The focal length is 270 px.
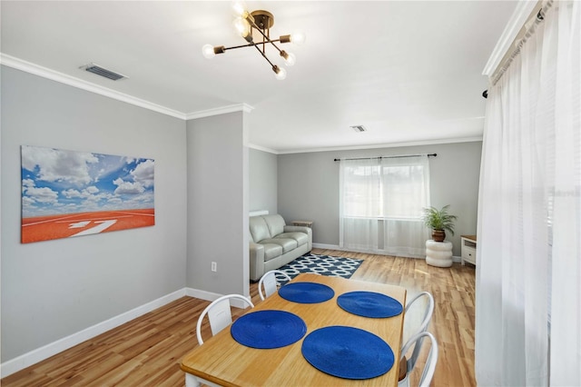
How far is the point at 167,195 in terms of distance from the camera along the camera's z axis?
3.37m

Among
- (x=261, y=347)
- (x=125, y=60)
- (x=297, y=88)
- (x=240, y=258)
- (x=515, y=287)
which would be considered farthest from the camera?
(x=240, y=258)

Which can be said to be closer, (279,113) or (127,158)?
(127,158)

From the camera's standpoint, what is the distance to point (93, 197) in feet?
8.51

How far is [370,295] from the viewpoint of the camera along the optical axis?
1.89m

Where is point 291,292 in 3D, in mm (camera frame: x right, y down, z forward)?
(10, 716, 1932)

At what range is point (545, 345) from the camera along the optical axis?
1.22 metres

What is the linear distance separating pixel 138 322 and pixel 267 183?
13.8 ft

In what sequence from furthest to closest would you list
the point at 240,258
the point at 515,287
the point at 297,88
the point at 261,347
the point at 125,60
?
the point at 240,258, the point at 297,88, the point at 125,60, the point at 515,287, the point at 261,347

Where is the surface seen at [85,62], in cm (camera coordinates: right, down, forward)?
(-165, -106, 216)

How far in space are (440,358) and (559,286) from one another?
5.65 ft

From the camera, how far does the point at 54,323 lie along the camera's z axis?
7.71 ft

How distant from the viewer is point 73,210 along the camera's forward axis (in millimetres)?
2438

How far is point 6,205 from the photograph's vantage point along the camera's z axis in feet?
6.80

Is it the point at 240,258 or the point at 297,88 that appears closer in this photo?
the point at 297,88

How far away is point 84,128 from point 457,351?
4040 mm

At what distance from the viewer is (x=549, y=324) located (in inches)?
49.9

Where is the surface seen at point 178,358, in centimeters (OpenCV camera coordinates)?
(-97, 142, 231)

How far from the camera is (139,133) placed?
120 inches

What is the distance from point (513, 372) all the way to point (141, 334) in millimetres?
3040

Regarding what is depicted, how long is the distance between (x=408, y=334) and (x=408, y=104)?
8.37ft

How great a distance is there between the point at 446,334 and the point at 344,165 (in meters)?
4.15

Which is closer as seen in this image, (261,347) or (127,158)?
(261,347)
